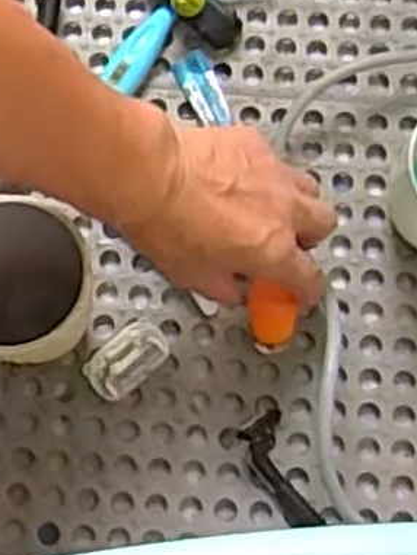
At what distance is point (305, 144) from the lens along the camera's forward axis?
60.6 cm

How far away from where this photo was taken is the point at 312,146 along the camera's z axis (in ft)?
1.99

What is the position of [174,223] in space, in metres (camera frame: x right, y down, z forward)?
(-0.017, -0.026, 0.463)

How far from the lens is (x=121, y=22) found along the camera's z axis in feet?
2.05

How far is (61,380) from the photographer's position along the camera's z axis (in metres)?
0.57

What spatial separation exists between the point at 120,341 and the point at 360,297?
0.15 metres

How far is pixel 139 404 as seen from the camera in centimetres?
56.8

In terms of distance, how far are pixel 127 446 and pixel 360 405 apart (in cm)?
13.9

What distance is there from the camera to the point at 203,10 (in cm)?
60.0

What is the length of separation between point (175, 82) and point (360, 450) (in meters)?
0.26

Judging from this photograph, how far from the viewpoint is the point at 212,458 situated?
21.99 inches

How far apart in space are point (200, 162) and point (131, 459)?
191 mm

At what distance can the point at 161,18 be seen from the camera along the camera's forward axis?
1.996 ft

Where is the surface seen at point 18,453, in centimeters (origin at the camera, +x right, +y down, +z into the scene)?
(-11.1, 10.2, 55.5)

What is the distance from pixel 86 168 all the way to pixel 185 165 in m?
0.07

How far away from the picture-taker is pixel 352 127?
609mm

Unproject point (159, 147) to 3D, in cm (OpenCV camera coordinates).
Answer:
(-2.2, -5.9, 43.7)
